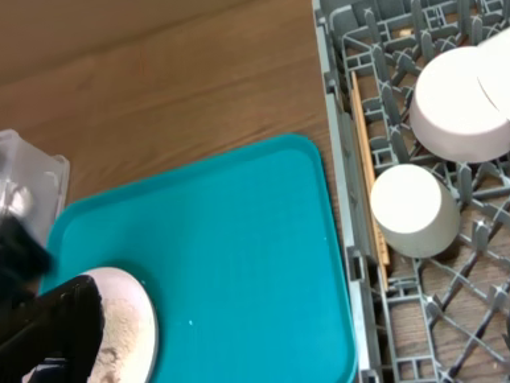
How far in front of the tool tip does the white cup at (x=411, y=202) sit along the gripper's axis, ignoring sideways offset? 8.6 in
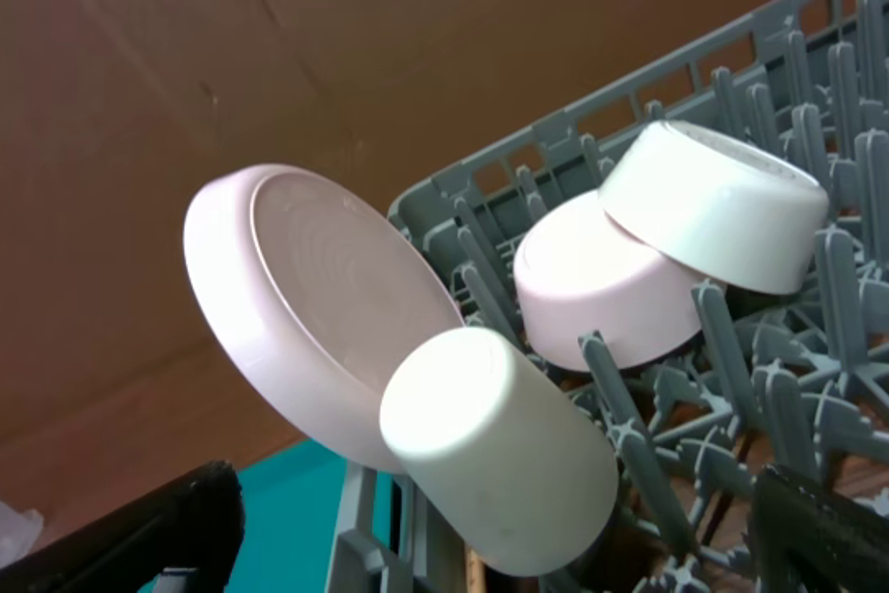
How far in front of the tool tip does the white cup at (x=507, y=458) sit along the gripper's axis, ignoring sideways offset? 2.7 in
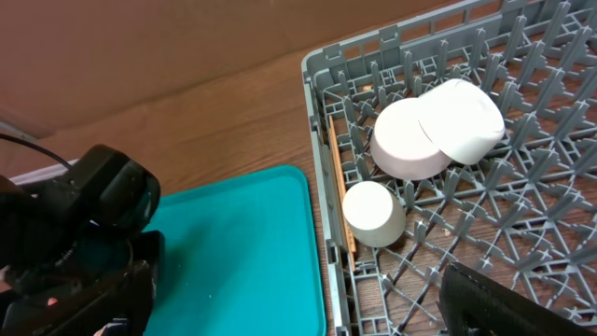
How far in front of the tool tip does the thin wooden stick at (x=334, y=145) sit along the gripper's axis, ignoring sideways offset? 16.1 in
